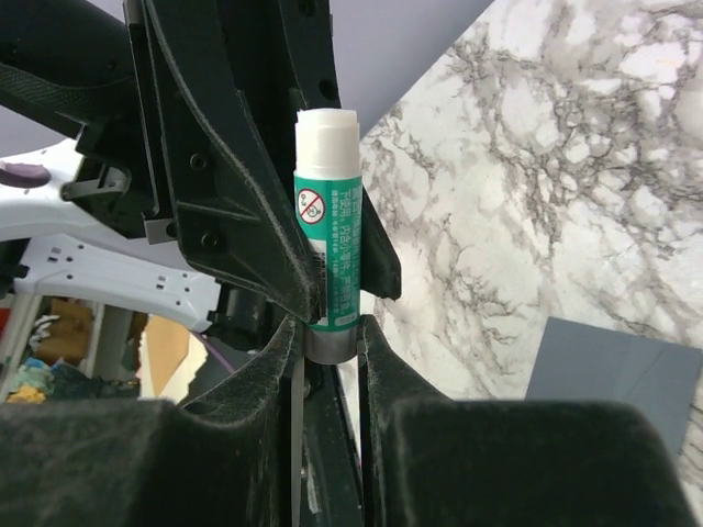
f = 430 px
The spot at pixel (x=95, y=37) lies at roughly 20 cm from the camera.
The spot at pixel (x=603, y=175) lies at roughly 39 cm from the camera.
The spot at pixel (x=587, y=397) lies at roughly 33 cm from the camera.
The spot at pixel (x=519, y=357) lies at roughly 38 cm from the camera.
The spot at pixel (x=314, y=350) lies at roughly 12 cm from the camera.
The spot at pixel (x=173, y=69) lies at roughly 13 cm from the camera.
